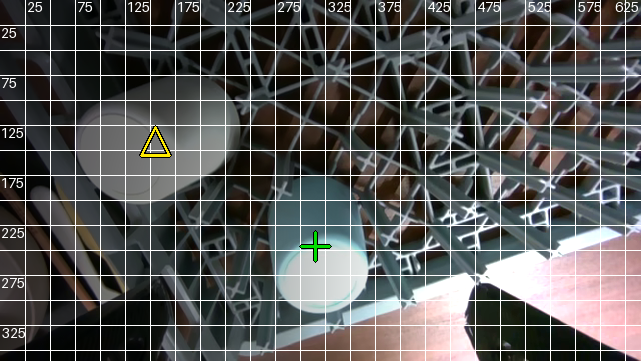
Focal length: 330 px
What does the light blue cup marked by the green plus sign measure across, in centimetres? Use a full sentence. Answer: The true width of the light blue cup marked by the green plus sign is 6.2 centimeters.
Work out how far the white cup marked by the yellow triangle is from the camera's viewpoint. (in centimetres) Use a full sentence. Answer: Along the camera's viewing axis, the white cup marked by the yellow triangle is 16.7 centimeters out.
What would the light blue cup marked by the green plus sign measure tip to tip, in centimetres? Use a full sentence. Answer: The physical length of the light blue cup marked by the green plus sign comes to roughly 10.0 centimeters.
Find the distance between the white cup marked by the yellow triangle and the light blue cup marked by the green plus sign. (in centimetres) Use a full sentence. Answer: Taking depth into account, the white cup marked by the yellow triangle and the light blue cup marked by the green plus sign are 10.6 centimeters apart.
